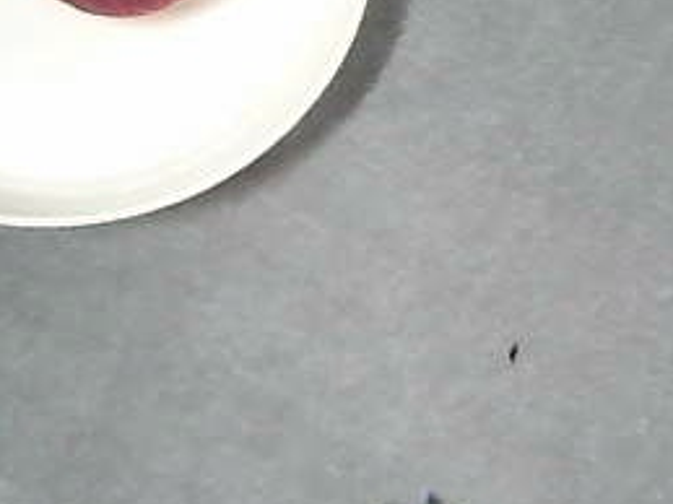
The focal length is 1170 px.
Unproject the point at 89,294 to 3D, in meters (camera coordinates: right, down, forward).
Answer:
(-0.078, 0.014, 0.381)

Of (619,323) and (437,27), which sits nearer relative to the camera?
(619,323)

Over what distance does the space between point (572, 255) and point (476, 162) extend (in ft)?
0.146

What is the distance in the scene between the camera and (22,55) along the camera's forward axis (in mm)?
395

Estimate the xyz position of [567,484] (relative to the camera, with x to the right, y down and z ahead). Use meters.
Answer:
(0.073, 0.074, 0.363)

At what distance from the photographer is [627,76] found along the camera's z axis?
1.284 ft

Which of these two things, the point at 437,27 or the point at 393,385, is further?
the point at 437,27

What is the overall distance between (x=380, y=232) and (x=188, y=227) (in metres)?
0.062

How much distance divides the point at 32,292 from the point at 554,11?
0.195 meters

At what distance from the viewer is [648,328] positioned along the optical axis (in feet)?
1.222

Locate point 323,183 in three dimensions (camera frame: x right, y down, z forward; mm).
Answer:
(-4, -23, 387)

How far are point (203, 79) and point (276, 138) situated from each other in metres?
0.040

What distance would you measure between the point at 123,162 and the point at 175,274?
0.130ft

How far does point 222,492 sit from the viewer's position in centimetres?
36.6

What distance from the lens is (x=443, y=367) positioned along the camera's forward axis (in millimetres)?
372

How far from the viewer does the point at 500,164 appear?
1.268 ft

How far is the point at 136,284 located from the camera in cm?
38.1

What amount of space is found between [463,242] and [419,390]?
51 mm

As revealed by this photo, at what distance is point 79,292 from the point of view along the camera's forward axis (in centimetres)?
38.1

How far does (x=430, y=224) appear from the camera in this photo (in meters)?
0.383
